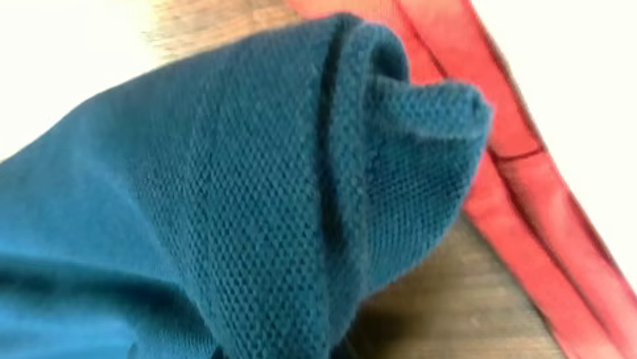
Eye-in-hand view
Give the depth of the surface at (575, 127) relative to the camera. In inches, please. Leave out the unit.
5.0
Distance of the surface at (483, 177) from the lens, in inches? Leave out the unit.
5.6
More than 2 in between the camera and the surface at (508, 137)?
yes
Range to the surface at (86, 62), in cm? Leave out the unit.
16.8
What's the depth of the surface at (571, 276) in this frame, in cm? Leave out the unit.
14.3
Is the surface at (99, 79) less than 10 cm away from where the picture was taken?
no
